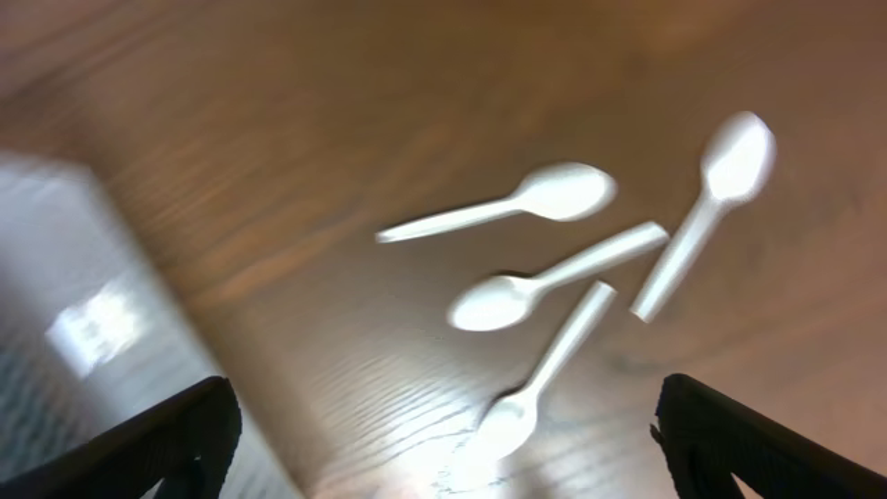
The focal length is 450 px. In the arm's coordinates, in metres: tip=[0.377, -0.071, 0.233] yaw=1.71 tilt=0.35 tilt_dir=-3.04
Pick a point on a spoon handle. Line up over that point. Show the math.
Spoon handle: pixel (589, 311)
Where the gripper would land: (436, 268)
Gap right in the image ≈ 0.117 m
Gap up in the image ≈ -0.032 m
Image right, in the arm's axes = (cos(yaw), sin(yaw)) = (cos(1.71), sin(1.71)) = (-0.139, 0.990)
Image up, in the arm's axes = (-sin(yaw), cos(yaw)) = (-0.990, -0.139)
Move = gap right · image right + gap up · image up = 0.117 · (-0.139, 0.990) + (-0.032) · (-0.990, -0.139) = (0.015, 0.120) m
New position = tip + move = (0.377, -0.071) + (0.015, 0.120) = (0.392, 0.049) m
Length of the move = √(0.015² + 0.120²) = 0.121 m
Lined up to begin with (within 0.02 m)? 0.121 ≥ 0.02, so no
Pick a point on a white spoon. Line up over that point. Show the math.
White spoon: pixel (494, 305)
Where the gripper would land: (436, 268)
Gap right in the image ≈ 0.043 m
Gap up in the image ≈ -0.028 m
Image right, in the arm's axes = (cos(yaw), sin(yaw)) = (cos(1.71), sin(1.71)) = (-0.139, 0.990)
Image up, in the arm's axes = (-sin(yaw), cos(yaw)) = (-0.990, -0.139)
Move = gap right · image right + gap up · image up = 0.043 · (-0.139, 0.990) + (-0.028) · (-0.990, -0.139) = (0.022, 0.046) m
New position = tip + move = (0.377, -0.071) + (0.022, 0.046) = (0.399, -0.025) m
Length of the move = √(0.022² + 0.046²) = 0.051 m
Lined up to begin with (within 0.02 m)? 0.051 ≥ 0.02, so no
